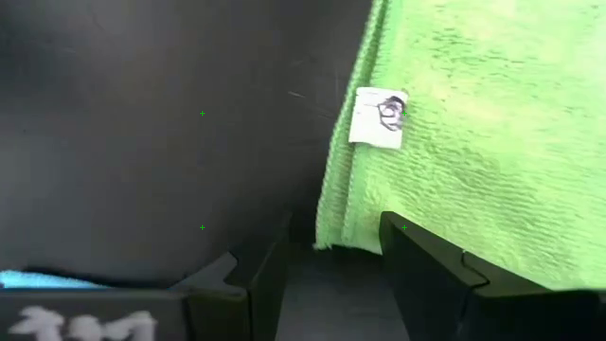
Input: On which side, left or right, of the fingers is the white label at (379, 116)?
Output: Right
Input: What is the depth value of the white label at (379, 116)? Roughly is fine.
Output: 121 mm
